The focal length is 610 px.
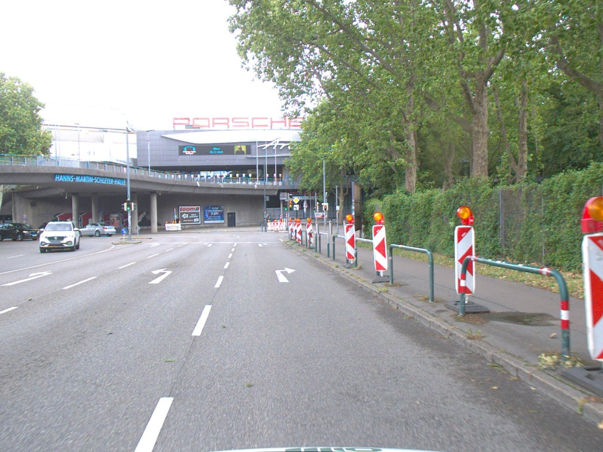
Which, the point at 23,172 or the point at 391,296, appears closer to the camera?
the point at 391,296

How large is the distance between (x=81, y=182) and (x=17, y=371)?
5874 cm

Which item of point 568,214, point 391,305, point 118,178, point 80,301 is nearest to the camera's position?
point 391,305

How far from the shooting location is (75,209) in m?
79.5

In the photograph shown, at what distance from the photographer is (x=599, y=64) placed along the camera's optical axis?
13271 mm

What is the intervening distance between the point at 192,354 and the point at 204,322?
2291mm

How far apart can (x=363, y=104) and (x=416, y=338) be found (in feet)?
77.0

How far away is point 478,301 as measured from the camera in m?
10.1

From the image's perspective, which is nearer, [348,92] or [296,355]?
[296,355]

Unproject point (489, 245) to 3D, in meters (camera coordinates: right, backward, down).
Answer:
(5.32, -17.19, 0.53)

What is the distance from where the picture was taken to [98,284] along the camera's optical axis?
595 inches

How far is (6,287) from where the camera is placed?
14.6 m

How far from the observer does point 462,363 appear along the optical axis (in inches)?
259

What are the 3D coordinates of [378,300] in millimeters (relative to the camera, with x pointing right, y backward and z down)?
(1503, -11791, 1380)

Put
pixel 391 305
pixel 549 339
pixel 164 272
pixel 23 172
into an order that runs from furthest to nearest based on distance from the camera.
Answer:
1. pixel 23 172
2. pixel 164 272
3. pixel 391 305
4. pixel 549 339

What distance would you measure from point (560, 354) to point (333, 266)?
1342 cm

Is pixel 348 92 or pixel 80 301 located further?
pixel 348 92

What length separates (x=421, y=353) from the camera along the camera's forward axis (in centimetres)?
714

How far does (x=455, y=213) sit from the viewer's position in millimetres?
20514

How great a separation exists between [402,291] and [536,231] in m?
5.19

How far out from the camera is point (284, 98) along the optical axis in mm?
40500

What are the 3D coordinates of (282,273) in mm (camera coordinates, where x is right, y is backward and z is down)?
(-562, -18010, 1338)

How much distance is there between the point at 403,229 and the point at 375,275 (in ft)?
37.7
